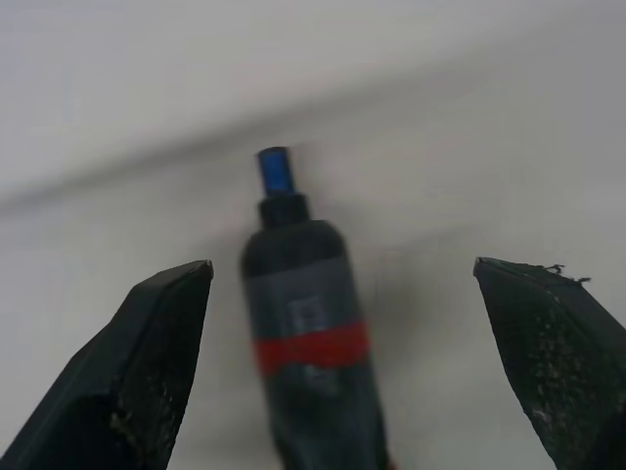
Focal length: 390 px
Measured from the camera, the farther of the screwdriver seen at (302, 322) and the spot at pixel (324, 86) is the spot at pixel (324, 86).
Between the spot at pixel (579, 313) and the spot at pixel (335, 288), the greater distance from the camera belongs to the spot at pixel (335, 288).
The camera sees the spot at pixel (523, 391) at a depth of 8.0 cm.
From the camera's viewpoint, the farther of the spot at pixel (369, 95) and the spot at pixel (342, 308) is the spot at pixel (369, 95).
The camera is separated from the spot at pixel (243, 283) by 12.5 cm.
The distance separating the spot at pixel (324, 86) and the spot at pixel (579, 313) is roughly 11.2 cm.
